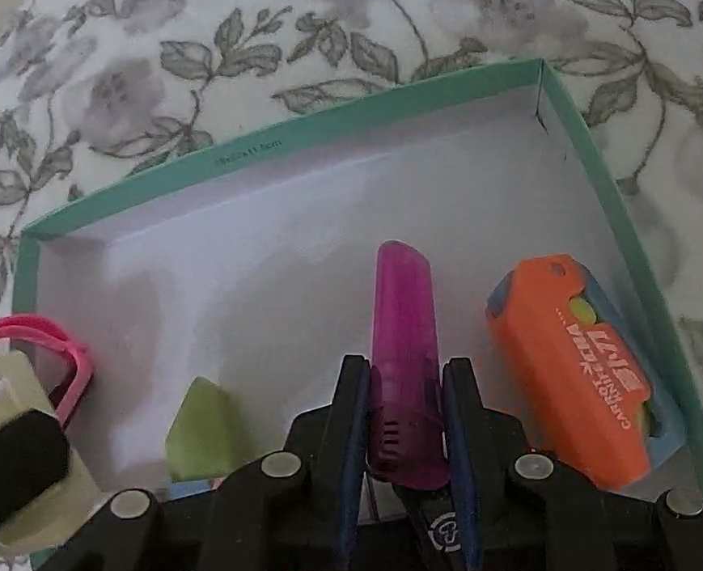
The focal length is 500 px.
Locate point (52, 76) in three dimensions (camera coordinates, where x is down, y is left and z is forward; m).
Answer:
(-0.131, 0.202, 0.266)

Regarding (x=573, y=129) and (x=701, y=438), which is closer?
(x=701, y=438)

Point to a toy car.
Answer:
[457, 568]

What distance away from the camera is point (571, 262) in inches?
5.44

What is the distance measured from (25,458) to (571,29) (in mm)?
255

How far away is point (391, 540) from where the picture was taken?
0.118 metres

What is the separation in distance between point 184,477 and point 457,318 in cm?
10.5

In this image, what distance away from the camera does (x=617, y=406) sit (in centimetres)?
11.2

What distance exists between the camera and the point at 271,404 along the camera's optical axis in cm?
16.6

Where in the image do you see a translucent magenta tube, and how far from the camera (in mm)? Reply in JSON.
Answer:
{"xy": [404, 318], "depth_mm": 135}

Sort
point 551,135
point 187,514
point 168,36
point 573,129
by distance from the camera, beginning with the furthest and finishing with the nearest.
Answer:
point 168,36 → point 551,135 → point 573,129 → point 187,514

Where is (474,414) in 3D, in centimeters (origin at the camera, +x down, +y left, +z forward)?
(2.6, -2.4, 9.5)

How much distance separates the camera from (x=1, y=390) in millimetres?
107

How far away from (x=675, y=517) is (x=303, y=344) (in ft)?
0.423

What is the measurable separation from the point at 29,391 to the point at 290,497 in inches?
3.43

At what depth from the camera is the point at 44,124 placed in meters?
0.250

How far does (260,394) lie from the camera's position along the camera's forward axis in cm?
16.8

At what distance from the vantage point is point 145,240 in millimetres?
200
